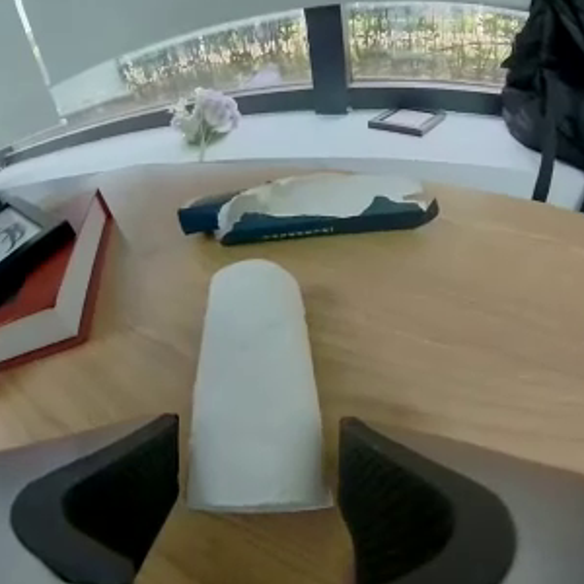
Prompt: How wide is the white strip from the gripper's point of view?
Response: 42 millimeters.

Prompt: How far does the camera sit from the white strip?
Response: 97 millimeters.

